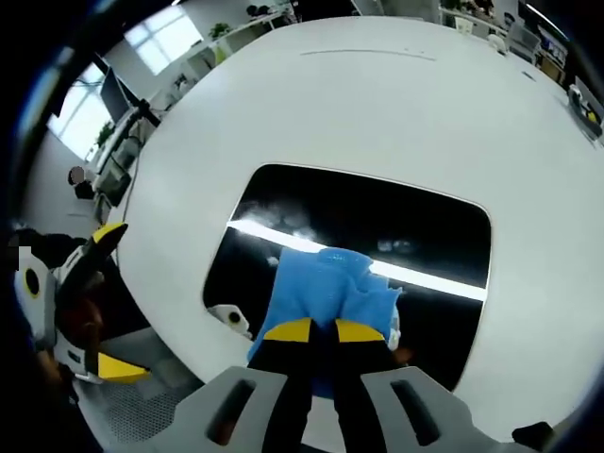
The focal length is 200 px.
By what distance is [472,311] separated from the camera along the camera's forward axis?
0.101m

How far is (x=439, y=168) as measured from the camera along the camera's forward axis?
6.00 inches

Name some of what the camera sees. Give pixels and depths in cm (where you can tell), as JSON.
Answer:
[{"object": "white counter", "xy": [378, 113], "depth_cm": 19.4}, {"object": "dark mirror", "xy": [415, 222]}, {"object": "blue cleaning cloth", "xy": [326, 288], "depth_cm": 11.0}]

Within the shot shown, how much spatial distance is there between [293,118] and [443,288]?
24.5 cm

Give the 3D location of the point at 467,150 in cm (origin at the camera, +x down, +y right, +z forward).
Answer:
(-8.4, 16.2, 15.0)

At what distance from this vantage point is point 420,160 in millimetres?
160

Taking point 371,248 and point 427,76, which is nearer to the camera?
point 371,248

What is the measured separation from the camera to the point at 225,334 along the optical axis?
15.0cm

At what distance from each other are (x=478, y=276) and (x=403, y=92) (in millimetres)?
237

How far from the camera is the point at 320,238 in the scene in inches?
6.03

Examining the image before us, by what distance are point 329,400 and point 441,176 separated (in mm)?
210

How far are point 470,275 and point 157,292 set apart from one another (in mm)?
330

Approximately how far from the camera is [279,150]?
0.679 ft

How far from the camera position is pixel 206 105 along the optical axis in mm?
342

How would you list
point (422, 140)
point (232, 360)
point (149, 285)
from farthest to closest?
point (149, 285), point (422, 140), point (232, 360)

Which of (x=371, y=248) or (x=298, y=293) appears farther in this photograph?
(x=371, y=248)

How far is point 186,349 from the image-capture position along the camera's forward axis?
0.152 meters

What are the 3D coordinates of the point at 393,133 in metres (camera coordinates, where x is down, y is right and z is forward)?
(-0.101, 0.083, 0.178)
